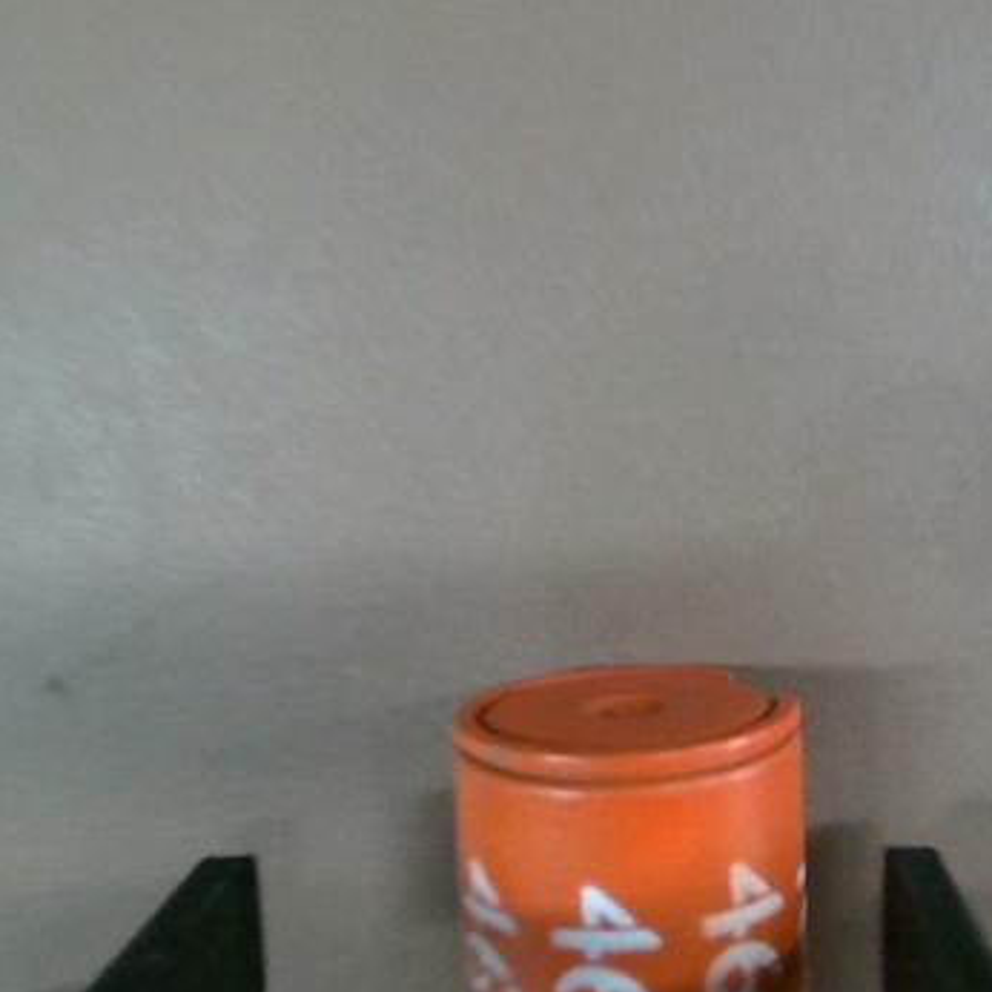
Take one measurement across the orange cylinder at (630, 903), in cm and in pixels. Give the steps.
Real size ≈ 4.2 cm
Endpoints: (463, 909), (804, 898)
Size in pixels = √((804 − 463)² + (909 − 898)²) = 341 px
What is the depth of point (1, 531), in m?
0.18
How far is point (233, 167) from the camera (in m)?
0.17
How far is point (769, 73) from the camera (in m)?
0.16
